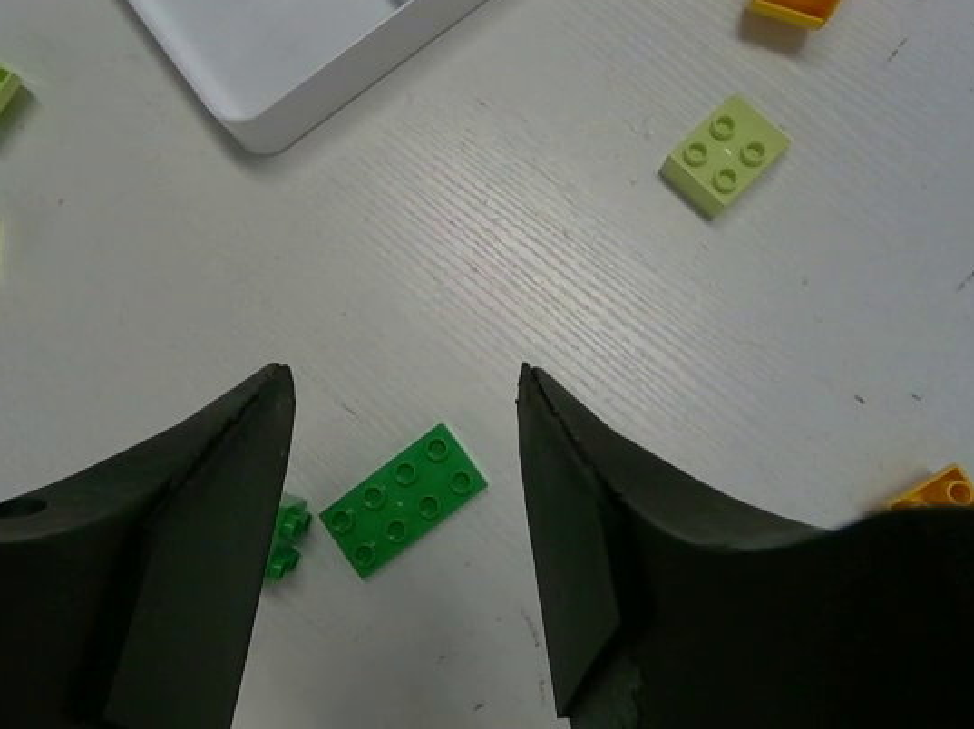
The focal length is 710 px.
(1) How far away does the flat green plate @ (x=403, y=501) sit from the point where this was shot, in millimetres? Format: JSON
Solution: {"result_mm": 286}
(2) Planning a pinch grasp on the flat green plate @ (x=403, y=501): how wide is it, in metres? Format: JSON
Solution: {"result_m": 0.032}
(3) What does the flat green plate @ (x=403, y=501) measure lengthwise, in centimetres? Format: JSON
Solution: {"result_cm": 6.4}
